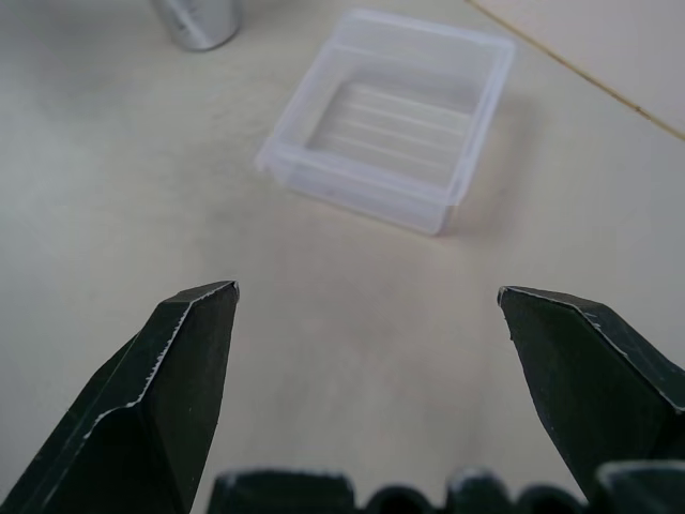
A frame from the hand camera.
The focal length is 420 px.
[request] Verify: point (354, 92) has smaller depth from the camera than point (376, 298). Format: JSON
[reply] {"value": false}
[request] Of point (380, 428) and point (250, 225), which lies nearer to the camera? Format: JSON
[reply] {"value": "point (380, 428)"}
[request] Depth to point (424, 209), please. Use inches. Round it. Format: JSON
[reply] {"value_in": 8}
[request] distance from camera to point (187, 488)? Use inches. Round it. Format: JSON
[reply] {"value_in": 3}
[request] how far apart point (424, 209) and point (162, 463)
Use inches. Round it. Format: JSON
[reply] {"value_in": 7}
